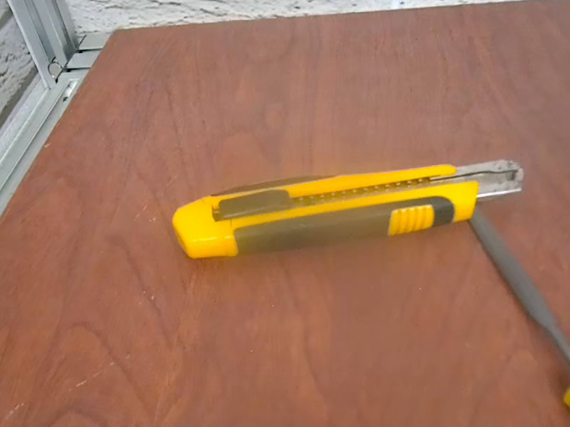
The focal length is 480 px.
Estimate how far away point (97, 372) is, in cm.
20.6
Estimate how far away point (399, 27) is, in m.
0.345
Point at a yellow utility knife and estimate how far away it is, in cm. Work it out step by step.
Pixel: (294, 212)
Edge pixels: (174, 228), (521, 183)
Apparent size = sqrt((521 - 174)**2 + (228 - 183)**2) = 350 px
Actual size ~ 15.9 cm
Depth = focal length * actual size / apparent size = 480 * 15.9 / 350 = 21.8 cm
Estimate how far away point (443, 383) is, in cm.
17.8
